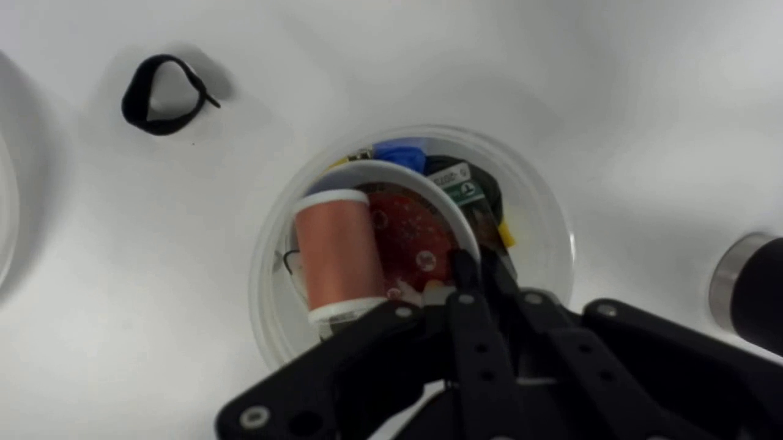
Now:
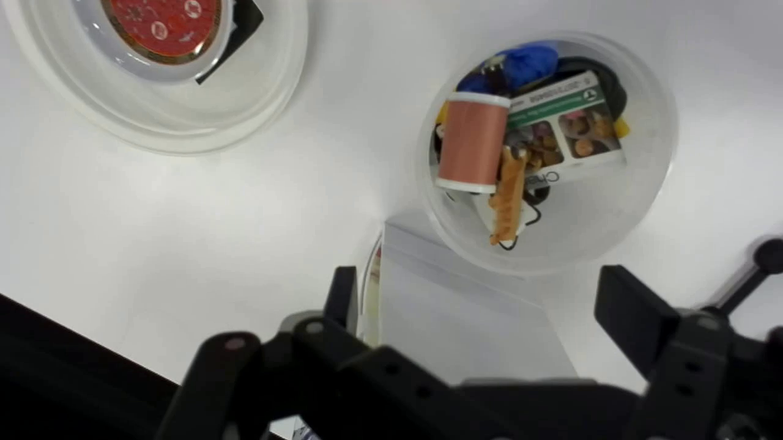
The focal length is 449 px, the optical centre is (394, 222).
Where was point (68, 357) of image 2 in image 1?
out of view
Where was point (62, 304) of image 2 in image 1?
out of view
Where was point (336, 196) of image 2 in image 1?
[87, 422]
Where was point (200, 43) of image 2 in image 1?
out of view
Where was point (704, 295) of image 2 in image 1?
out of view
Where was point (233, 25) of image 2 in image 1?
out of view
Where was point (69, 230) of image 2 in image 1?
out of view
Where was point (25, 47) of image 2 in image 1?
out of view
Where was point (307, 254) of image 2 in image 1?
out of view
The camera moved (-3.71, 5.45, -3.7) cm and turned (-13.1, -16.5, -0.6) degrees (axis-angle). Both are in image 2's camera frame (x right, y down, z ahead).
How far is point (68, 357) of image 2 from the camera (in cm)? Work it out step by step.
Match in image 1: out of view, so can't triangulate
Depth by eye ≈ 138.0 cm
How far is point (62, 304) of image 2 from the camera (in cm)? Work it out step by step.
Match in image 1: out of view, so can't triangulate
Depth by eye ≈ 32.8 cm
